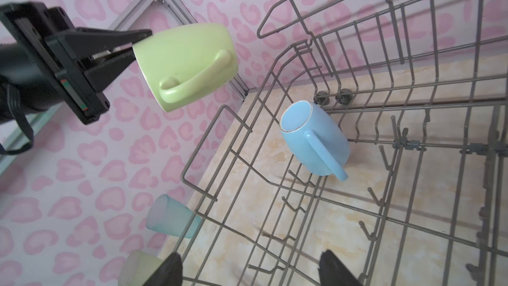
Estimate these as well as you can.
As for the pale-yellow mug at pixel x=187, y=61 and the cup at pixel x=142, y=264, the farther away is the cup.
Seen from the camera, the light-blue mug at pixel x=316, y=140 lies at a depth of 27 cm.
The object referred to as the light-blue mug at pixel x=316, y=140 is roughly 13 cm long.
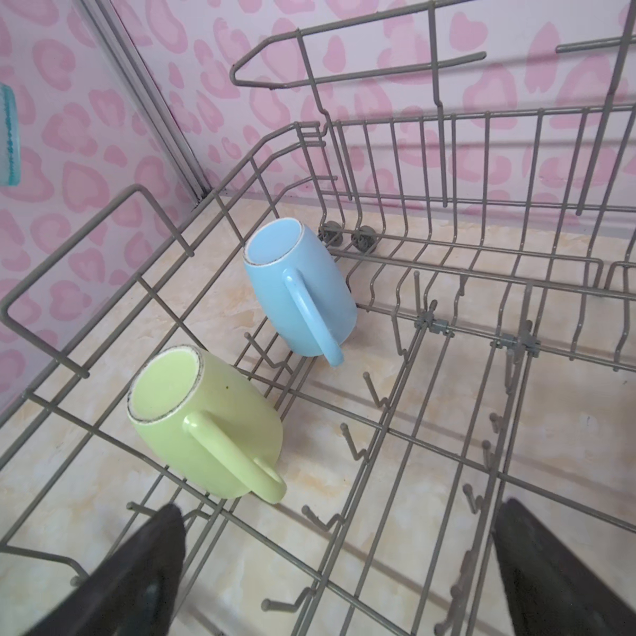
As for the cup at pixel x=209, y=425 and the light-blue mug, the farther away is the light-blue mug.
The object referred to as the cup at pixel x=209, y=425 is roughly 12 cm long.
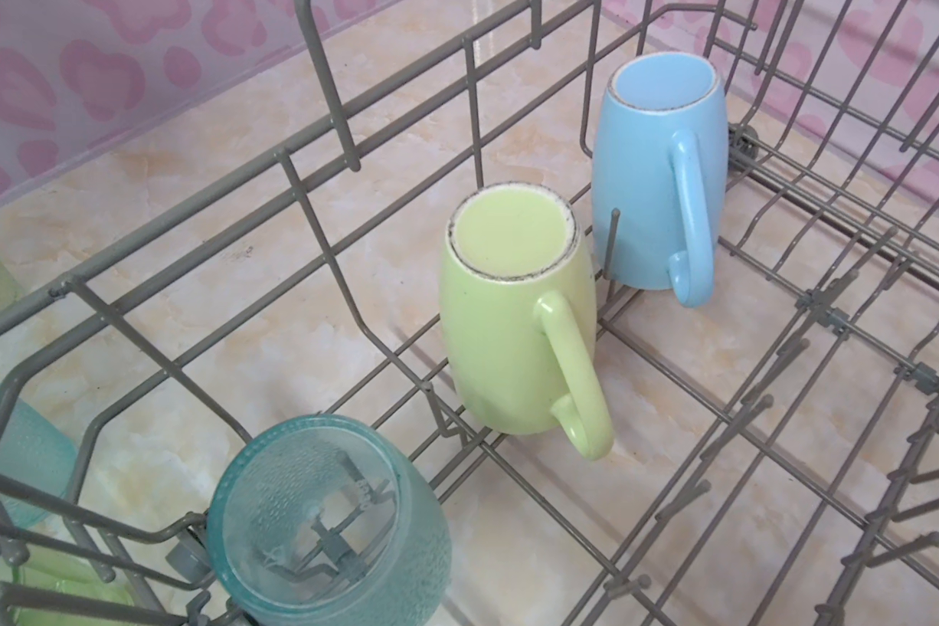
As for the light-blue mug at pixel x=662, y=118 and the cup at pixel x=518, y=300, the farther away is the light-blue mug.
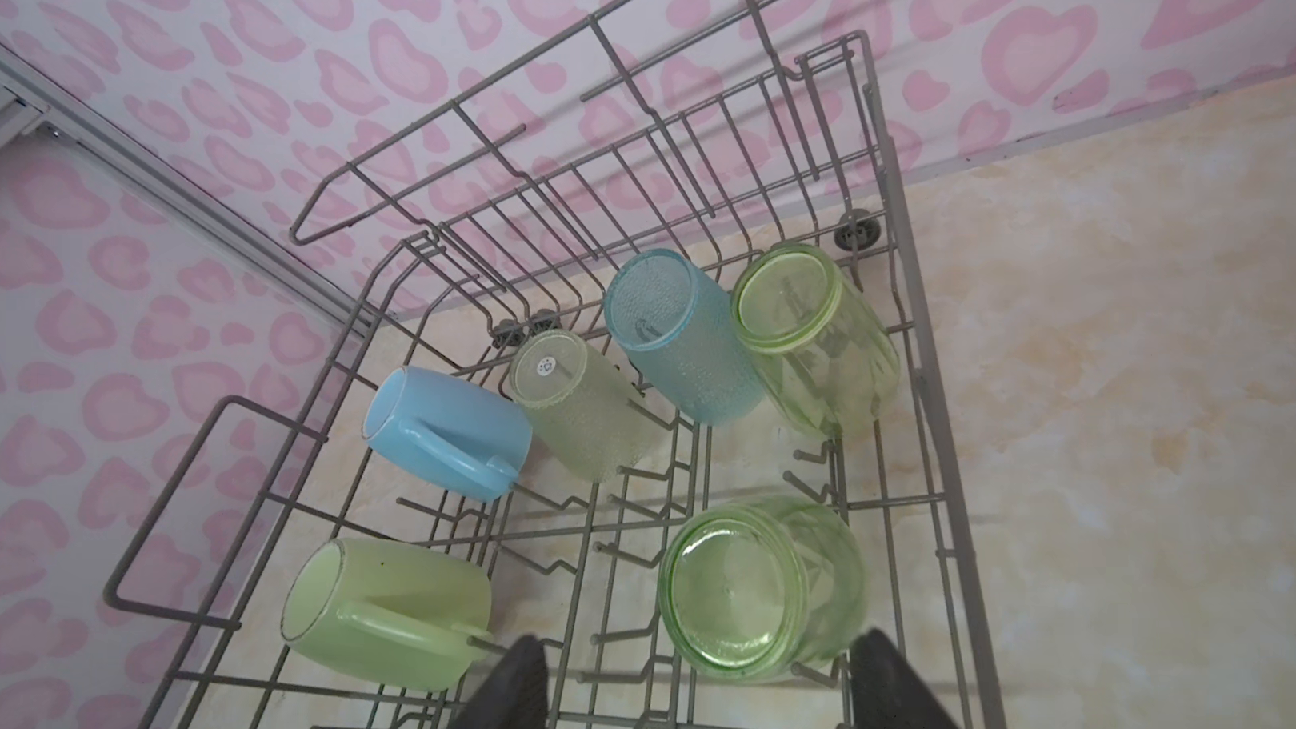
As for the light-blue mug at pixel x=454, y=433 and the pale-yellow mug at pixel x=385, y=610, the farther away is the light-blue mug.
